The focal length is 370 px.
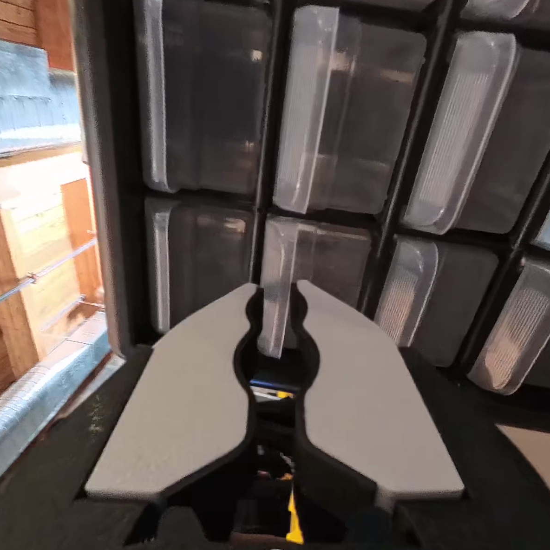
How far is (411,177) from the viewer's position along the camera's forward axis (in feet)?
0.418

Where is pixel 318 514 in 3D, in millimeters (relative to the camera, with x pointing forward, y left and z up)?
(216, -27, -150)

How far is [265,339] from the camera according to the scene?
14.9 cm

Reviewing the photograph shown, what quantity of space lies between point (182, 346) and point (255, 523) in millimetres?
878

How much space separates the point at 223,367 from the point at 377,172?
0.084 meters

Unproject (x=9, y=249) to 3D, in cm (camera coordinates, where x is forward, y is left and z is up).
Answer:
(313.4, 215.4, 17.7)

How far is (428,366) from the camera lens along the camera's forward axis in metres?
0.086

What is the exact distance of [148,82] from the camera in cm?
11.6

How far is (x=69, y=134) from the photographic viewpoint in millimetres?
2917

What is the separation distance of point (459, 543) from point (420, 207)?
10.0cm

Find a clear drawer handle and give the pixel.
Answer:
(277, 303)

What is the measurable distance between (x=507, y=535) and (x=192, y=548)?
47 millimetres

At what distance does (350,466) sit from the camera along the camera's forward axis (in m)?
0.063

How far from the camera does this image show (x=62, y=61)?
372.1cm

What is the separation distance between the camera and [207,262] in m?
0.149
